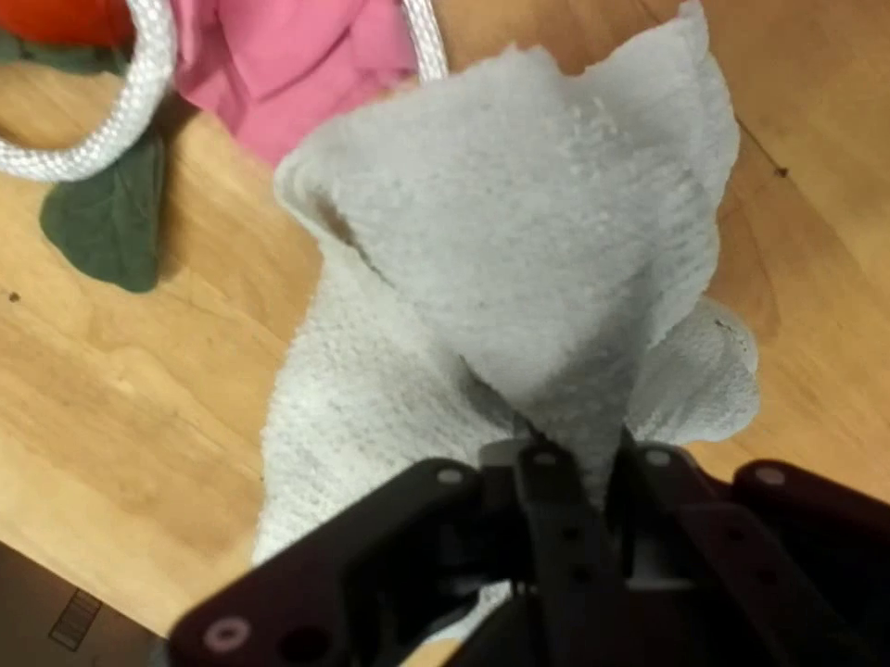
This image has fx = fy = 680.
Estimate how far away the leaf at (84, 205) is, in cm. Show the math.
Real size ≈ 5.6 cm
Edge pixels: (41, 203), (164, 210)
Apparent size = sqrt((164 - 41)^2 + (210 - 203)^2) = 123 px
Distance = focal length * real size / apparent size = 680 * 5.6 / 123 = 31.0 cm
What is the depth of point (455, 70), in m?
0.296
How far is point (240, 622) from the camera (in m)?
0.086
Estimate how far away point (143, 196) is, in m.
0.305
